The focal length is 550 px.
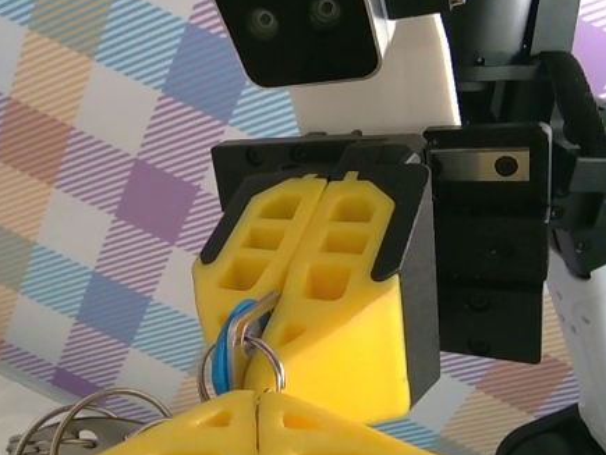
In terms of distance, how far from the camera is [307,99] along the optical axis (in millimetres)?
175

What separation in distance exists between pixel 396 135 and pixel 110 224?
60.2 centimetres

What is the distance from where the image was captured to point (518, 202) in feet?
0.524

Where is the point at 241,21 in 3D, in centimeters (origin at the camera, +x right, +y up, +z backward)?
(-1.7, 5.6, -14.7)

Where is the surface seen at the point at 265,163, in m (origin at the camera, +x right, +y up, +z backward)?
(-0.012, 0.020, -0.174)

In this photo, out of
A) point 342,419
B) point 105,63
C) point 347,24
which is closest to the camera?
point 342,419

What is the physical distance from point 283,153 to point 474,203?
58 mm

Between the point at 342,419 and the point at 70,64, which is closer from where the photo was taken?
the point at 342,419

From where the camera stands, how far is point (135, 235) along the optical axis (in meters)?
0.702

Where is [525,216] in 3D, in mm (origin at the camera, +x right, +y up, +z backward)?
(62, 3, -157)

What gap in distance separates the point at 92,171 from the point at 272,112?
0.243 meters

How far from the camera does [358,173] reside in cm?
14.4

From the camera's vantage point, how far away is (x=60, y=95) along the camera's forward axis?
641 mm

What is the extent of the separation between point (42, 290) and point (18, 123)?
0.235 m

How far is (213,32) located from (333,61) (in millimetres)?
501

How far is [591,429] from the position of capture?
1.200 ft

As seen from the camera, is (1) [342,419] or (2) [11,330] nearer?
(1) [342,419]

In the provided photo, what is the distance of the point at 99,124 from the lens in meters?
0.651

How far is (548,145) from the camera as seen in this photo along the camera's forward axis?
0.500 ft

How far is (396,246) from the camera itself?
0.121 metres

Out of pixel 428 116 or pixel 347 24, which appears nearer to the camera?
pixel 347 24

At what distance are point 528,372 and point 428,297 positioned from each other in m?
0.678

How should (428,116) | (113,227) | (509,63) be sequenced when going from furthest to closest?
(113,227) → (509,63) → (428,116)
